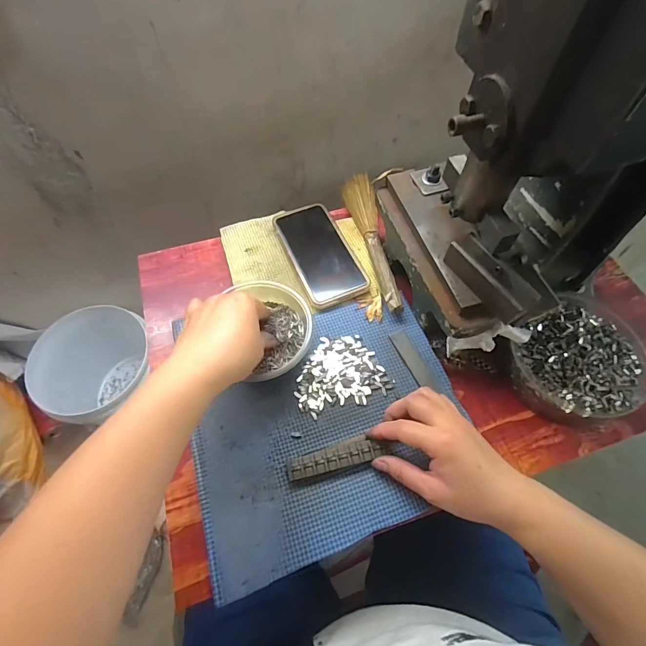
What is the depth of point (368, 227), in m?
0.469
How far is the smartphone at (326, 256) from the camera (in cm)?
47.3
